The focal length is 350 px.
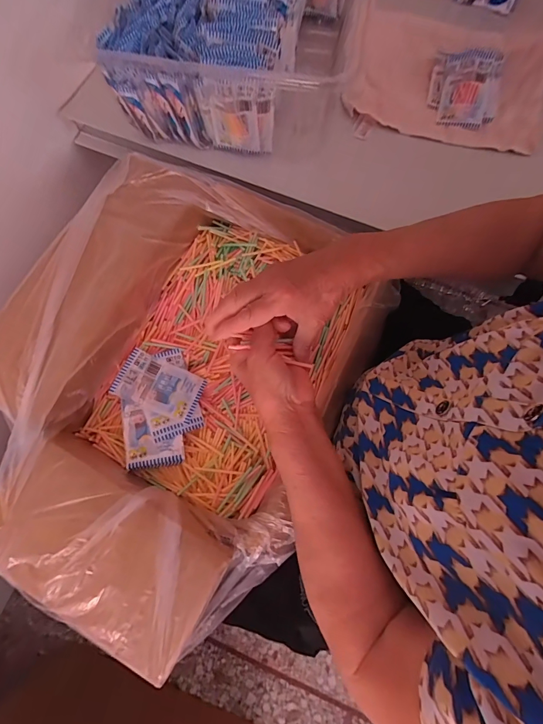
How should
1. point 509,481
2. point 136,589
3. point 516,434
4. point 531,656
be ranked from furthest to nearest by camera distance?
point 136,589, point 516,434, point 509,481, point 531,656

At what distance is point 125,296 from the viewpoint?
421mm

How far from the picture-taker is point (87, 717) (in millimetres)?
744

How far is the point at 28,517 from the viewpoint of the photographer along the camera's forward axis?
35.1 cm

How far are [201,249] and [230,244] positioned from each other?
0.144 feet

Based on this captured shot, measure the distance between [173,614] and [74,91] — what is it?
65.5 cm

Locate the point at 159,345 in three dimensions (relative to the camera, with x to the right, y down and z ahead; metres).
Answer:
(-0.150, -0.022, 0.472)

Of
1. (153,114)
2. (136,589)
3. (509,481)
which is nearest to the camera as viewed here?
(509,481)

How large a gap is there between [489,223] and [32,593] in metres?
0.56

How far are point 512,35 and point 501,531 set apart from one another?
81.5 centimetres

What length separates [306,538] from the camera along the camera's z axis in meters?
0.30

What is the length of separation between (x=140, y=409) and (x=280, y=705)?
0.88m

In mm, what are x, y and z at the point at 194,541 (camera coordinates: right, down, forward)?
(-77, 181, 353)

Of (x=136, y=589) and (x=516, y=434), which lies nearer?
(x=516, y=434)

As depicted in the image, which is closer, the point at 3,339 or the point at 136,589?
the point at 136,589

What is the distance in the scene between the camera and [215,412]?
467 millimetres

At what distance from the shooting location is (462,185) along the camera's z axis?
0.60 meters

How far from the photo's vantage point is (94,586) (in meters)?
0.33

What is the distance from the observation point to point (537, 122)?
0.54m

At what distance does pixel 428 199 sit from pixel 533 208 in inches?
14.68

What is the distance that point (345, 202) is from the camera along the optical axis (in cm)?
68.8

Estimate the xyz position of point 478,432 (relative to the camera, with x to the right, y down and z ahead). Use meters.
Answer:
(0.153, 0.052, 0.261)

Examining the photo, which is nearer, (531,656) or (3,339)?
(531,656)
